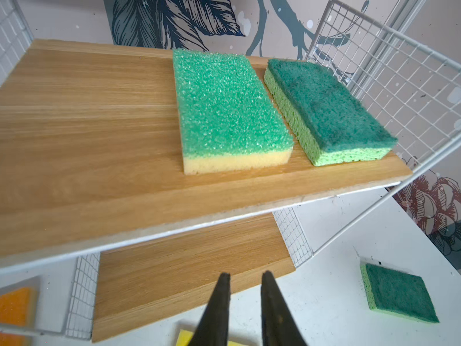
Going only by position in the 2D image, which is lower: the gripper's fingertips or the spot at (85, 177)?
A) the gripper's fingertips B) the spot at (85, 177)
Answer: A)
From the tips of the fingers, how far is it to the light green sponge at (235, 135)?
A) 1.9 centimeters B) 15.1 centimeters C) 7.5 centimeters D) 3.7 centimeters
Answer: C)
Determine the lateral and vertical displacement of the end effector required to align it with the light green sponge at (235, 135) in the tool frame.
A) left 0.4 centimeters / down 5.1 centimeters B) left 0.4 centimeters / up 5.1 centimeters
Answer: B)
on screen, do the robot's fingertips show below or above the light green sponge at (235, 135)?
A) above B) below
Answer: B)
